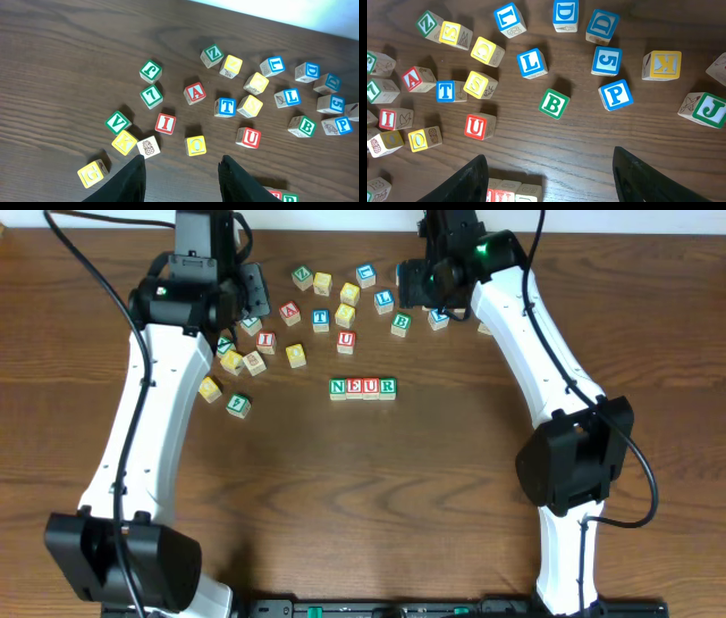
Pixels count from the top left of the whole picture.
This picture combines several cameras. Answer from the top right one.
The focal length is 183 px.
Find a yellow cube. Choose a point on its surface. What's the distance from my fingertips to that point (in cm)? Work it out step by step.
Where the fingertips would meet: pixel (544, 166), depth: about 9.5 cm
Yellow cube: pixel (474, 84), depth: about 24.8 cm
Forward = object depth - fingertip depth = 24.8 - 9.5 = 15.3 cm
Right of the fingertips: about -9.6 cm
Down from the fingertips: about -5.6 cm
Straight-line distance = sqrt(forward^2 + right^2 + down^2) = sqrt(15.3^2 + (-9.6)^2 + (-5.6)^2) = 18.9 cm
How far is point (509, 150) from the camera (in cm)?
27.1
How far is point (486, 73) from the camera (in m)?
0.277
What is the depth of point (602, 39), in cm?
21.8
